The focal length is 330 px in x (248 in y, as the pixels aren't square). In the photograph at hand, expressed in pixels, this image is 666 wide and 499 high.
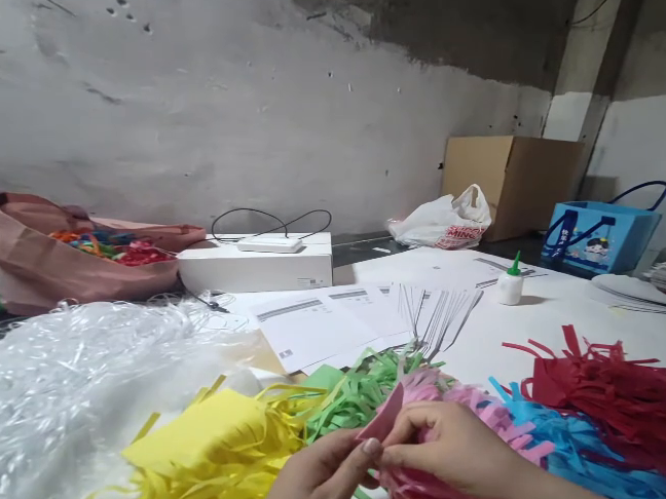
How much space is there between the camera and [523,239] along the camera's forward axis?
55.44 inches

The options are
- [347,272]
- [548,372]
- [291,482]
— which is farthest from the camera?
[347,272]

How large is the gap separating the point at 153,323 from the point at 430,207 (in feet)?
2.992

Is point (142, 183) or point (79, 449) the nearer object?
point (79, 449)

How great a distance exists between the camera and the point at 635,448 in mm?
298

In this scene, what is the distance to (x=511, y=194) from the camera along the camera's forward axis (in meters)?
1.154

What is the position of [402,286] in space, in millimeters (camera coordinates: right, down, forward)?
(177, 125, 800)

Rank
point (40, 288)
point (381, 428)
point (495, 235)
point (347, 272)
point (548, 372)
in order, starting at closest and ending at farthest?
point (381, 428) < point (548, 372) < point (40, 288) < point (347, 272) < point (495, 235)

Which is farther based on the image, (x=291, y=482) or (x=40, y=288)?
(x=40, y=288)

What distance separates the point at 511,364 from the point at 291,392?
0.355m

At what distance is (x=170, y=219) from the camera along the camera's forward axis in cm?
99.4

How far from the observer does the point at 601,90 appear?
130.8 centimetres

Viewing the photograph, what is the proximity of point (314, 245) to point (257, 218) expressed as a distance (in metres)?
0.325

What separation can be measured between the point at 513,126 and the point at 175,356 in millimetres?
1740

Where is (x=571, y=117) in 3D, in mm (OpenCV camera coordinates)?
(1136, -840, 1410)

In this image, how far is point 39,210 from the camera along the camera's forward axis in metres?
0.792

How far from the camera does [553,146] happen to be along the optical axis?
1.141 metres

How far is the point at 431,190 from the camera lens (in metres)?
1.346

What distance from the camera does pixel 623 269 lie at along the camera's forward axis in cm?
87.7

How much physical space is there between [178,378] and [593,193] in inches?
78.67

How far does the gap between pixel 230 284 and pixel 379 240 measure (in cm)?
61.6

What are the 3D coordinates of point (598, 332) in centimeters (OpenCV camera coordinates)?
(54.0, 22.6, 56.5)

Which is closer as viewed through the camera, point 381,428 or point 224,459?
point 381,428
